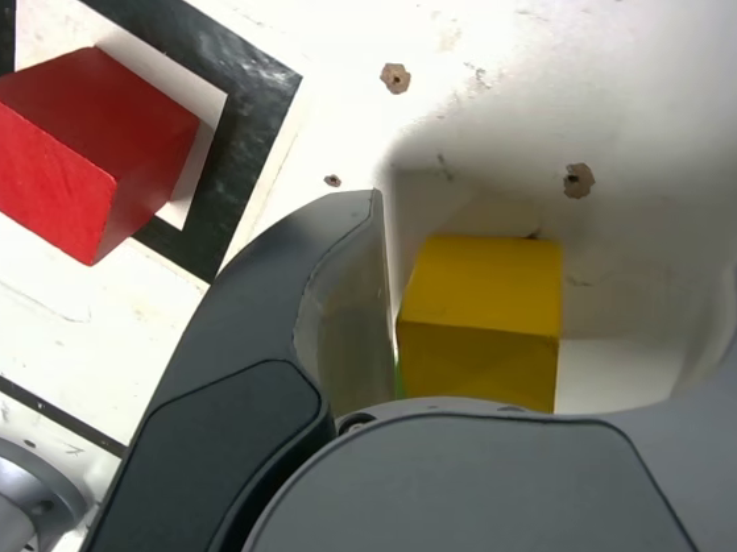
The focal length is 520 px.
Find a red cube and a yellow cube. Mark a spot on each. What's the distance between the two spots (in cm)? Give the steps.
Red cube: at (77, 150), depth ≈ 12.8 cm
Yellow cube: at (479, 320), depth ≈ 12.0 cm
Difference across the image ≈ 10.7 cm
Depth difference = 12.8 - 12.0 = 0.8 cm
Distance = √(difference across the image² + depth difference²) = √(10.7² + 0.8²) = 10.7 cm
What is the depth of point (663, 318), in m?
0.154
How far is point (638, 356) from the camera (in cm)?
16.4
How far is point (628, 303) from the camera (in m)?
0.154
